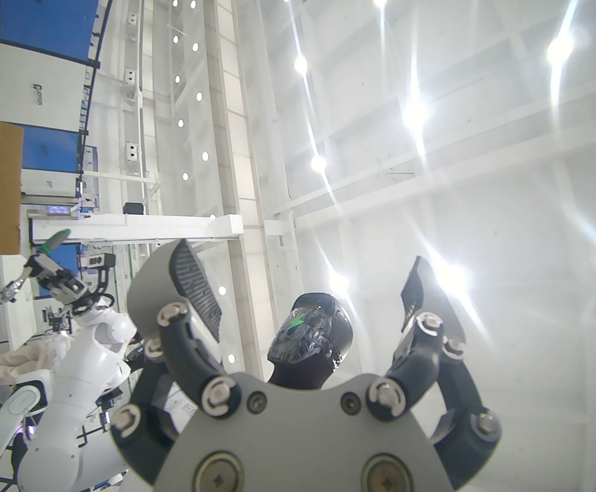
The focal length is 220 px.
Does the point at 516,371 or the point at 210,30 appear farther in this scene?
the point at 210,30

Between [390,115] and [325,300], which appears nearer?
[325,300]

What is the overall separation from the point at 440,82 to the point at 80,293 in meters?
5.188

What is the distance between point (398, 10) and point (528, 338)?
19.609ft

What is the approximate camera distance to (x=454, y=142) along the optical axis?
3680mm

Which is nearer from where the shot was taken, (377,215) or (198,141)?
(377,215)

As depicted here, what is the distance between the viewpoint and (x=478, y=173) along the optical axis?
137.98 inches

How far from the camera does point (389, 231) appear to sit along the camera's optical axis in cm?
424.1

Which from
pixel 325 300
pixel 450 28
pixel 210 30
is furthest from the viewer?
pixel 210 30

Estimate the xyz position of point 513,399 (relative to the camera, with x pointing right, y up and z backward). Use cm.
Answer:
(362.4, -267.3, -349.0)

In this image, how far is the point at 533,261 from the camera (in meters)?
3.199

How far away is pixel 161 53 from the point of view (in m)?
6.275

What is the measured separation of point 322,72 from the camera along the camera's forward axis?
452.4 centimetres

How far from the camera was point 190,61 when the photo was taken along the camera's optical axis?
5861mm

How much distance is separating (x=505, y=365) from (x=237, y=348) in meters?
6.015

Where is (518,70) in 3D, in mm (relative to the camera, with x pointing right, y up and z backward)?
(3256, 2682, -2953)

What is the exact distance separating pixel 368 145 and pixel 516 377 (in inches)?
192.71

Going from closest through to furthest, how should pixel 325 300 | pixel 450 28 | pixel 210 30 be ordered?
pixel 325 300, pixel 450 28, pixel 210 30

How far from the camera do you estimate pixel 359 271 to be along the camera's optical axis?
4.686m

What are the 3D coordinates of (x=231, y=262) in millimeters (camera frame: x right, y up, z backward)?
(-2078, -457, -6280)

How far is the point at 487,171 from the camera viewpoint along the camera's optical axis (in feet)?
11.279

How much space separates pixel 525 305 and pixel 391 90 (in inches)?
167.72

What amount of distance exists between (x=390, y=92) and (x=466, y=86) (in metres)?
1.225
